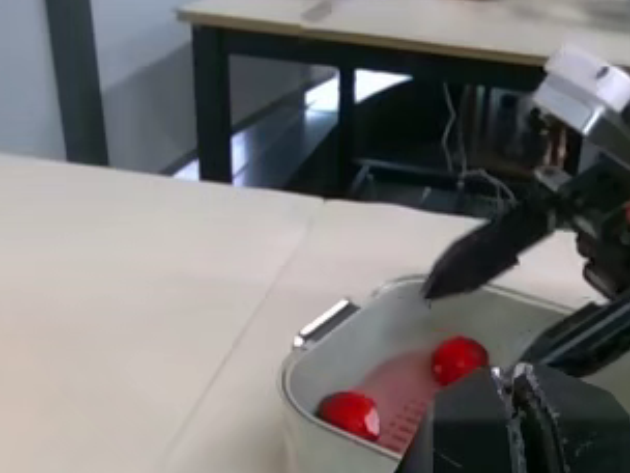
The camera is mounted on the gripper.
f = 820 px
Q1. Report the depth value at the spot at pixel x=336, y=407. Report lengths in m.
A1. ~0.367 m

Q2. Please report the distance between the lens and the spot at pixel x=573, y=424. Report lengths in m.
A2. ~0.072 m

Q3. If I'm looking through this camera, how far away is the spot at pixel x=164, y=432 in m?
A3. ~0.428 m

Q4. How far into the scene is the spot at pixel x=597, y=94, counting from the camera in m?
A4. ~0.289 m

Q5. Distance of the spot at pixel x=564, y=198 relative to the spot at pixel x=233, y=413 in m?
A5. ~0.215 m

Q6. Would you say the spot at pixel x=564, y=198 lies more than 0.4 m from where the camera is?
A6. no

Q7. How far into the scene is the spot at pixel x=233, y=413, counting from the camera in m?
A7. ~0.440 m

